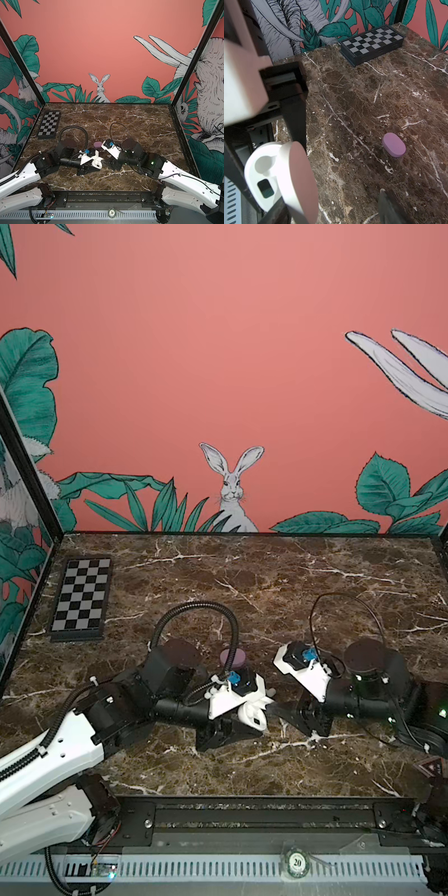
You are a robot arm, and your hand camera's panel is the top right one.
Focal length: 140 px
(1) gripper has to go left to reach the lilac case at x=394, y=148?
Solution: no
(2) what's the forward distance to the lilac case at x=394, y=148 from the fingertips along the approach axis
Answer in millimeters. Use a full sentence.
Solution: To be level with the lilac case at x=394, y=148, the gripper must still advance 202 mm.
